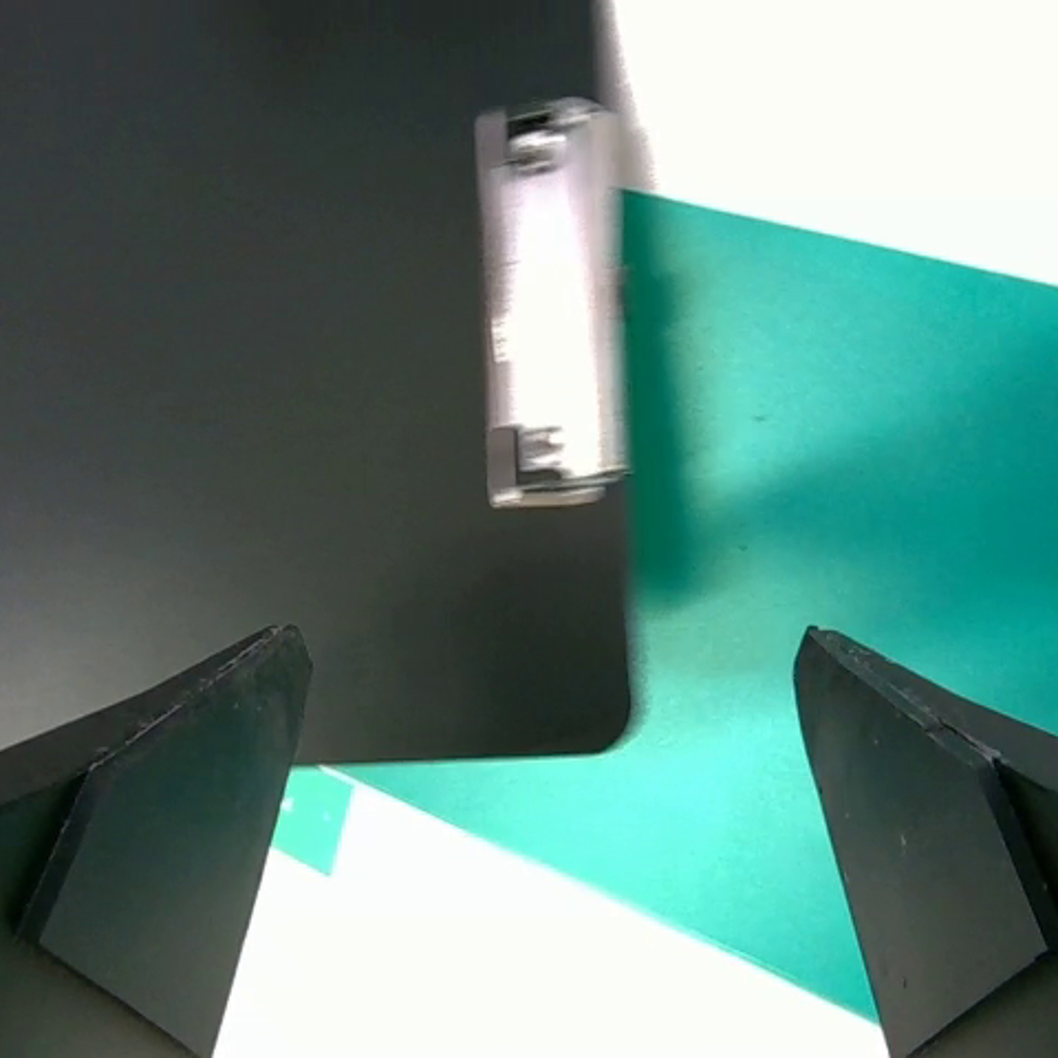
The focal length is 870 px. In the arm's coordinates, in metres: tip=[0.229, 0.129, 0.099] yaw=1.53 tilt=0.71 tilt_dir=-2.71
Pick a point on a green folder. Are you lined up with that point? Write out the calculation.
Green folder: at (986, 474)
Where the gripper would land if lowered vertically: (682, 524)
Offset right in the image ≈ 0.073 m
Offset up in the image ≈ 0.017 m
Image right, in the arm's axes = (cos(yaw), sin(yaw)) = (cos(1.53), sin(1.53)) = (0.041, 0.999)
Image up, in the arm's axes = (-sin(yaw), cos(yaw)) = (-0.999, 0.041)
Move = offset right × image right + offset up × image up = 0.073 × (0.041, 0.999) + 0.017 × (-0.999, 0.041) = (-0.014, 0.074) m
Target = tip + move = (0.229, 0.129) + (-0.014, 0.074) = (0.215, 0.203) m
Distance to move = √((-0.014)² + 0.074²) = 0.075 m
Lined up (within 0.02 m)? 0.075 ≥ 0.02, so no
